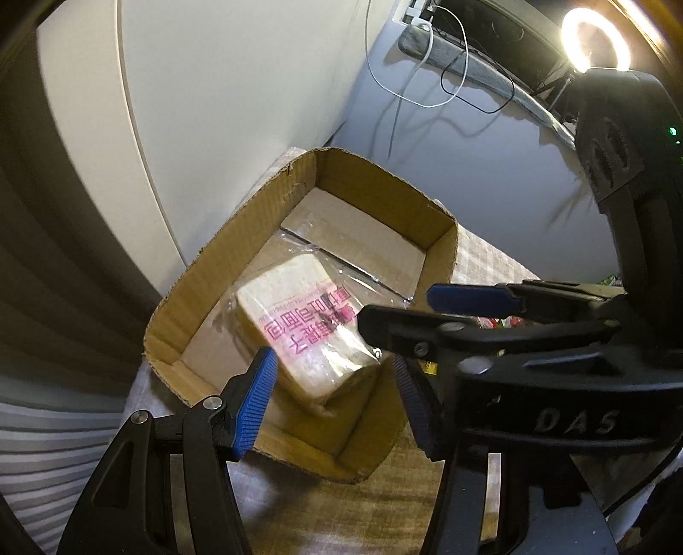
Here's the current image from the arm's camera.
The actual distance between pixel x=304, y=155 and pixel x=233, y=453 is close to 247 millimeters.
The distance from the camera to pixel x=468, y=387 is 50 millimeters.
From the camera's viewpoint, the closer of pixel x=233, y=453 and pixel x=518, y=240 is pixel x=233, y=453.
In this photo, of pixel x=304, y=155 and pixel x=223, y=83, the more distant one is pixel x=304, y=155.
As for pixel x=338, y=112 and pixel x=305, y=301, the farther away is pixel x=338, y=112.
